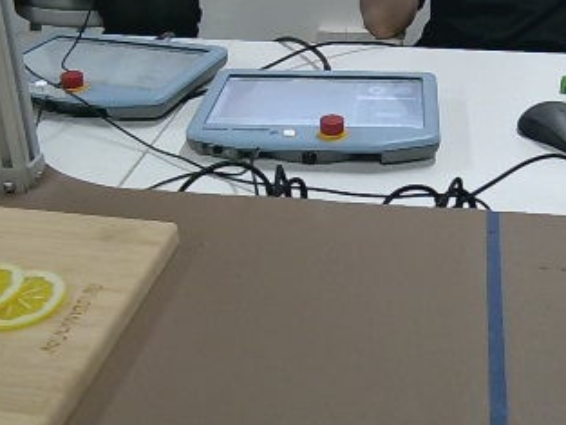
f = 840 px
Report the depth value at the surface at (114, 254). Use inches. 23.1in from the camera.
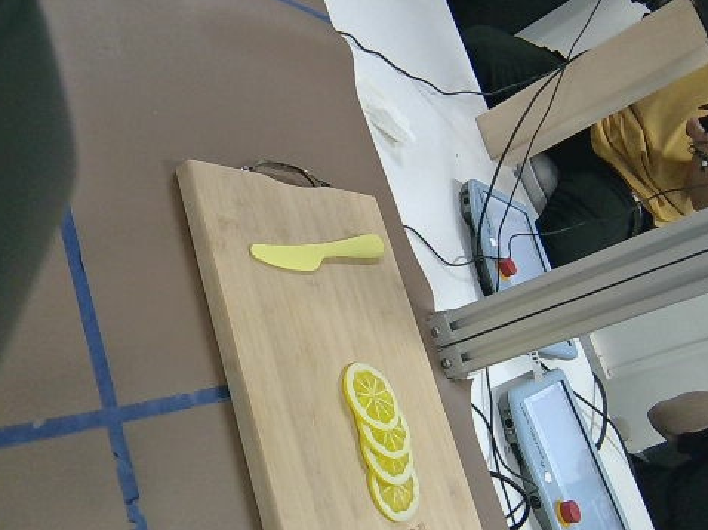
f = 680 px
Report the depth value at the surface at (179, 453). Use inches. 16.2in from the camera.
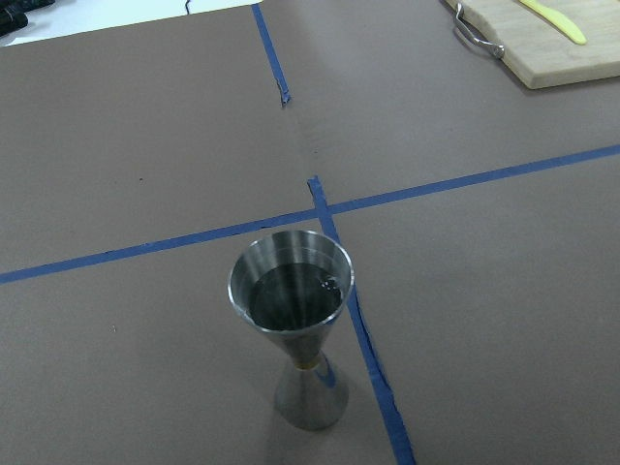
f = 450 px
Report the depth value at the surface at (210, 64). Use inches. 20.1in from the camera.
